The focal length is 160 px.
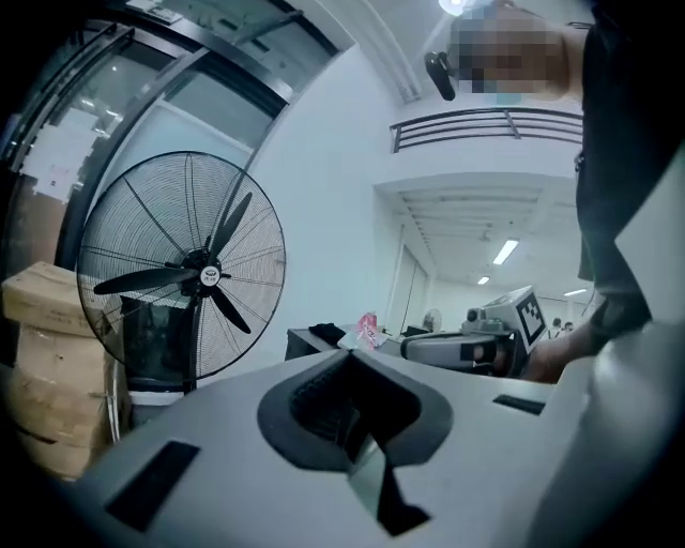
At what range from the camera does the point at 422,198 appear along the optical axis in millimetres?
2109

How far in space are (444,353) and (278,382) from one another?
155 mm

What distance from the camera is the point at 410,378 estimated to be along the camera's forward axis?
66 millimetres

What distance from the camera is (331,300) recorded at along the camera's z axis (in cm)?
146.1

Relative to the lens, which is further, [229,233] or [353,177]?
[353,177]

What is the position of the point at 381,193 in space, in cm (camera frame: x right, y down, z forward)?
(44.9, -100.6, 190.9)

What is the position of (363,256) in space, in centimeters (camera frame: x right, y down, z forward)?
(19.2, -17.8, 179.5)

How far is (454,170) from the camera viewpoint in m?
1.22

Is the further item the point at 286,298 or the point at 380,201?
the point at 380,201

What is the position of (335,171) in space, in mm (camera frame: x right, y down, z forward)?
(-93, -881, 1280)

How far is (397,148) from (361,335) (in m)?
2.39

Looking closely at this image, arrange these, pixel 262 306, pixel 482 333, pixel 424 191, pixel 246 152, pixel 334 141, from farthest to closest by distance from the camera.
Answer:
1. pixel 424 191
2. pixel 334 141
3. pixel 246 152
4. pixel 262 306
5. pixel 482 333

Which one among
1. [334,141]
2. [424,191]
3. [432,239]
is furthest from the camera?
[432,239]

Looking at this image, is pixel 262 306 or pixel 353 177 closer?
pixel 262 306

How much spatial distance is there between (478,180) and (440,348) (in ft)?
6.02

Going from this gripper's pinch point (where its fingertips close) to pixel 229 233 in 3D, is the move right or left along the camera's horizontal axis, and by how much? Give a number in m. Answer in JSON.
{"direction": "left", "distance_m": 0.435}

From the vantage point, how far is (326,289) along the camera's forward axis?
4.600 ft

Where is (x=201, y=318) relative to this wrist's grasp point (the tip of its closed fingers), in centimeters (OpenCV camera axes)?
(-56.0, 12.4, 37.4)

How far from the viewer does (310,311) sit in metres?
1.29

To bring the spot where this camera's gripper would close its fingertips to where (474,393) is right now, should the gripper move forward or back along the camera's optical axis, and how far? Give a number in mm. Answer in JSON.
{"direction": "back", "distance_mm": 68}

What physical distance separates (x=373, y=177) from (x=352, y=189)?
47.7cm

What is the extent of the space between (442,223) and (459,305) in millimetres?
3760

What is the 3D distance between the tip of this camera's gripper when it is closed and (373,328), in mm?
787

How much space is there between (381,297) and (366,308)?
41.8 cm

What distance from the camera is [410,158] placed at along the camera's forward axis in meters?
1.55

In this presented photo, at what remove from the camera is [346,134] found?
129.9 cm

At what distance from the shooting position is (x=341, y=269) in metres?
1.53
